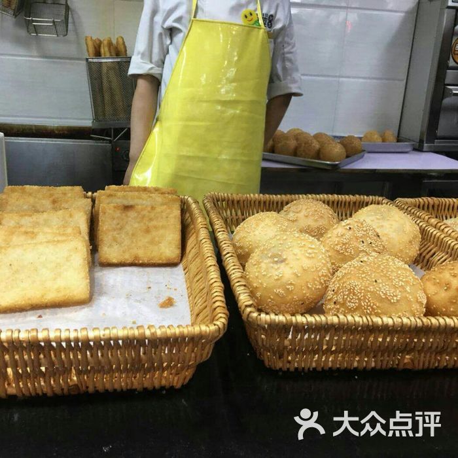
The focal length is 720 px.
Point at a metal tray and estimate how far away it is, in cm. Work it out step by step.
Pixel: (312, 161)
Edge pixels: (262, 158), (360, 159)
Size in pixels = √((360 - 262)² + (159 - 158)²) = 98 px
True size ≈ 31.1 cm
Depth = focal length · true size / size in pixels = 720 · 31.1 / 98 = 228.5 cm
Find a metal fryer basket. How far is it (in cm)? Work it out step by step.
Pixel: (110, 91)
Edge pixels: (107, 57), (113, 127)
Size in pixels = √((113 - 107)² + (127 - 57)²) = 70 px
True size ≈ 22.7 cm
Depth = focal length · true size / size in pixels = 720 · 22.7 / 70 = 233.5 cm
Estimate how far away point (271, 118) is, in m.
2.128
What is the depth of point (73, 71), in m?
2.553
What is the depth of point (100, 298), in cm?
132.1
